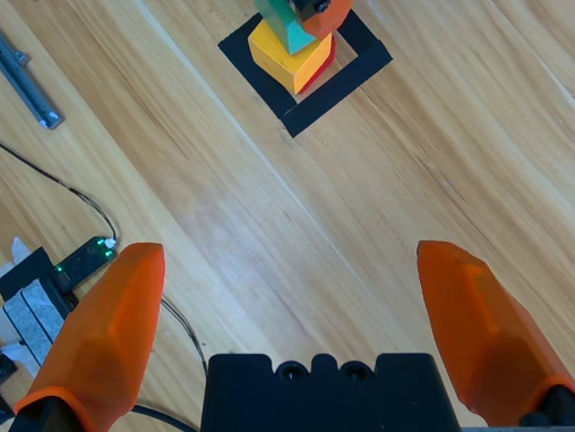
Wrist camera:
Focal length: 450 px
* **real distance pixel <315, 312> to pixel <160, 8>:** 11.3 inches.
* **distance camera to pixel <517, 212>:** 14.0 inches.
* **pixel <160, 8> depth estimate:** 14.9 inches.
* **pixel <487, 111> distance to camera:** 14.1 inches.
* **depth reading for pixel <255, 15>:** 14.7 inches.
